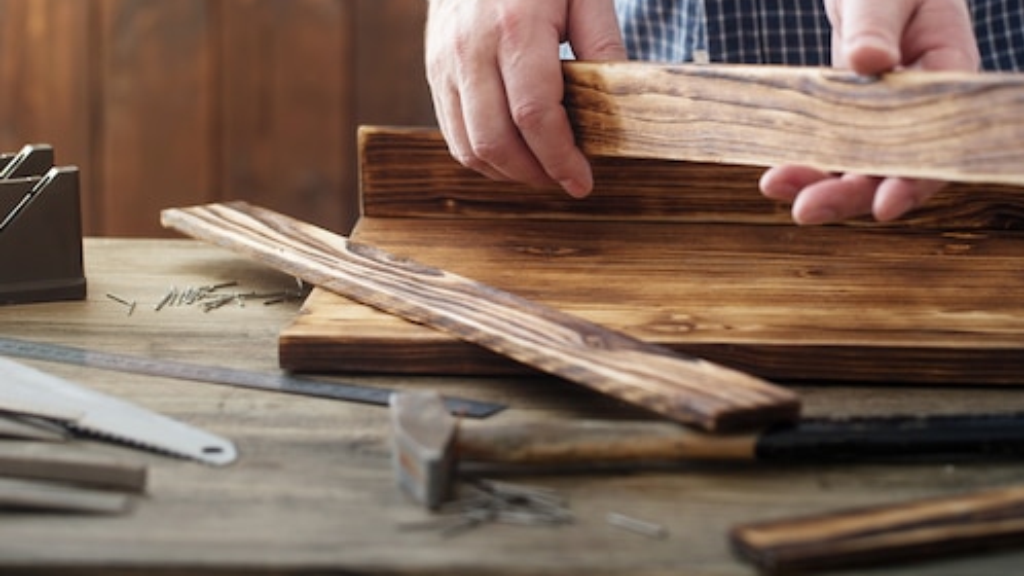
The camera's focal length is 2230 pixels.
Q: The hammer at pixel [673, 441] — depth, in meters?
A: 0.976 m or so.
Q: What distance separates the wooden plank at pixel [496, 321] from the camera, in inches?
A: 43.7 in.
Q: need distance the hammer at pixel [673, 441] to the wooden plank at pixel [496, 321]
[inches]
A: Somewhere around 6.5 in.
